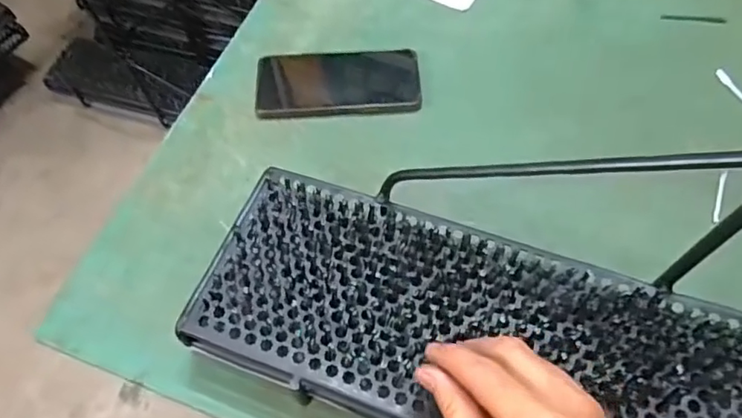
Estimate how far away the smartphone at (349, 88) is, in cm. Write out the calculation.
Edge pixels: (256, 87), (419, 80)
Real size across the line of sight ≈ 16.5 cm
Size in the image = sqrt((419 - 256)^2 + (87 - 80)^2) = 163 px
Focal length ≈ 560 px
Depth = focal length * real size / size in the image = 560 * 16.5 / 163 = 56.7 cm
